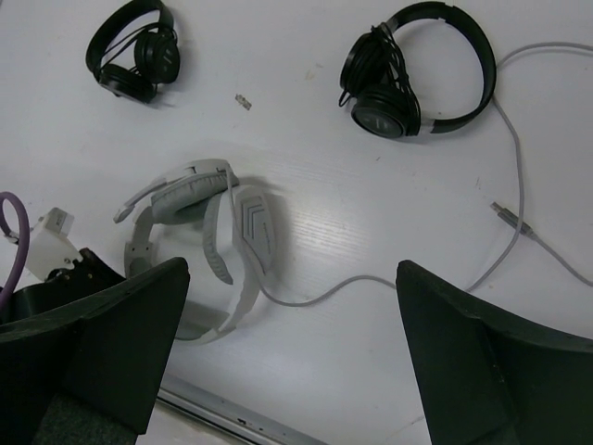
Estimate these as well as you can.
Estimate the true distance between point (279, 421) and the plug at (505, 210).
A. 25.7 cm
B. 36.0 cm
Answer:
B
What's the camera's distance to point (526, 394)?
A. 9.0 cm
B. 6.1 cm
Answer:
B
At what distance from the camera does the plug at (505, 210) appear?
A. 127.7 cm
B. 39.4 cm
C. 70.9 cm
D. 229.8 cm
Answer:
B
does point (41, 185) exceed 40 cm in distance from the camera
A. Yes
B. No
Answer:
A
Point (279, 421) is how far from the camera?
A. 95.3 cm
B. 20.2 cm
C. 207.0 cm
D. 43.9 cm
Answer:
D
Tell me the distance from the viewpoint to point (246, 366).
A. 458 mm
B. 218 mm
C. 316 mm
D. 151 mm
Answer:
A
